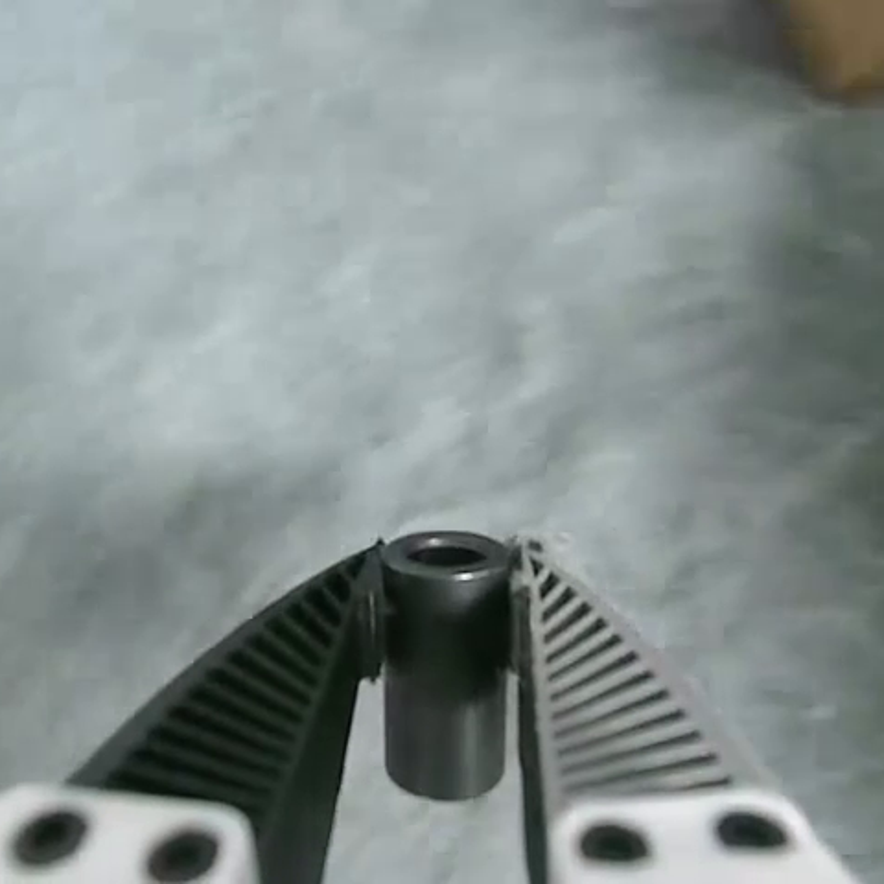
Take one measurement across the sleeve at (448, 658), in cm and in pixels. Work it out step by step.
Physical span ≈ 4.2 cm
Edges: (448, 533), (448, 800)
Apparent span = 800 − 533 = 267 px
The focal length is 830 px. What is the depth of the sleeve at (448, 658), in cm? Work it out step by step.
Depth = focal length × physical span ÷ apparent span = 830 × 4.2 ÷ 267 = 13.1 cm
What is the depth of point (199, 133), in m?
0.22
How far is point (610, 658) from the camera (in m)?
0.10
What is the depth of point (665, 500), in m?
0.21
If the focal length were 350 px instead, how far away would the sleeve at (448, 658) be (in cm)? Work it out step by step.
Depth = focal length × physical span ÷ apparent span = 350 × 4.2 ÷ 267 = 5.5 cm
